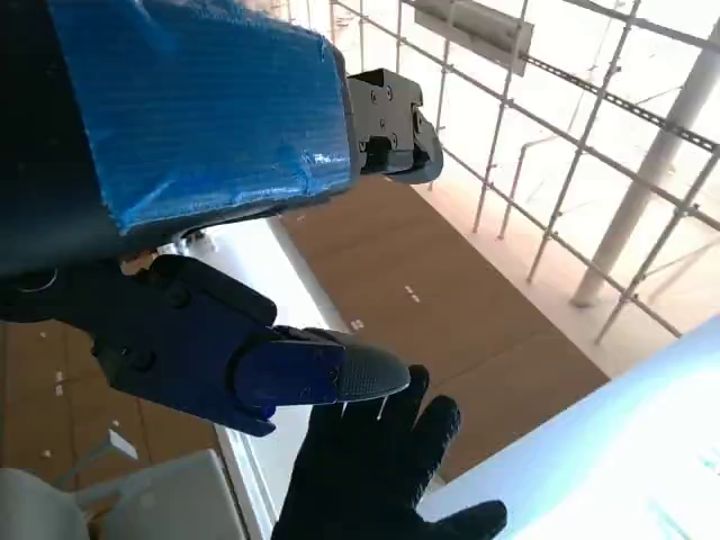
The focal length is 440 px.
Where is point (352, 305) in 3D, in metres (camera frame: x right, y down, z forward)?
(-0.032, 0.176, 2.381)

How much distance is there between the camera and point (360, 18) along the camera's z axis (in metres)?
3.742

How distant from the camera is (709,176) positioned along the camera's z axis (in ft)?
6.525

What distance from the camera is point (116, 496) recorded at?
1334mm

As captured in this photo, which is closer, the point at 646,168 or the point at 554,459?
the point at 554,459

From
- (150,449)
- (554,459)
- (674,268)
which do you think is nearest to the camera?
(554,459)

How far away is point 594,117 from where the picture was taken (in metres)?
2.370

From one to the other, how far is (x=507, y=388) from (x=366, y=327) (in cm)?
74.0

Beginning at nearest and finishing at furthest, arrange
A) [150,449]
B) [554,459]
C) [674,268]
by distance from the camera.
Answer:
[554,459] → [150,449] → [674,268]

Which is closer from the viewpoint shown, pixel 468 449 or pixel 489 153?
pixel 468 449

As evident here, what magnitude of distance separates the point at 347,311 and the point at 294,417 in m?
0.600

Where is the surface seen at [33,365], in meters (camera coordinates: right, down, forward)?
(-1.369, 0.388, 1.837)

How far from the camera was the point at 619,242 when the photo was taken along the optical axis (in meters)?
2.427

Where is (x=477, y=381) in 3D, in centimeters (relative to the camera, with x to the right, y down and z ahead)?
(55.5, 51.0, 205.9)

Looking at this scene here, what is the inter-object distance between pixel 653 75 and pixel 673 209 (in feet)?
2.140

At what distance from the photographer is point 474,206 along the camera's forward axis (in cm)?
320.0

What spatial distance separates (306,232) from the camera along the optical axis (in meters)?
2.750

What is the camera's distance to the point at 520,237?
9.680 ft

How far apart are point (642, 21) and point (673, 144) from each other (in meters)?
0.585

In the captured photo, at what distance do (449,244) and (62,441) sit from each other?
210.2cm

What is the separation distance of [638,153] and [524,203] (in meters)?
0.806

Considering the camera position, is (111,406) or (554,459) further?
(111,406)

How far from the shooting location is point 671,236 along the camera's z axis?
2.239 m
